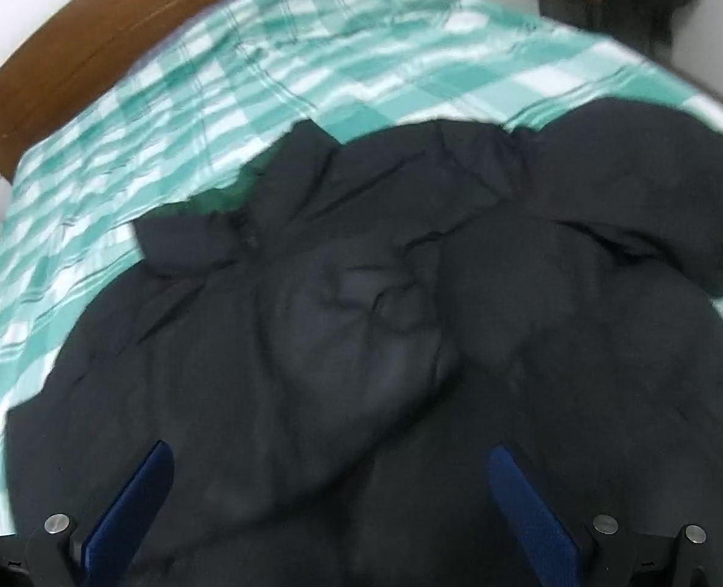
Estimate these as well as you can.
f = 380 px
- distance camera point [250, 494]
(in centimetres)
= 15.9
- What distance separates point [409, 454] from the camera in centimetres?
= 16.8
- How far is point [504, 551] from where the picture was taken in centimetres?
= 12.6
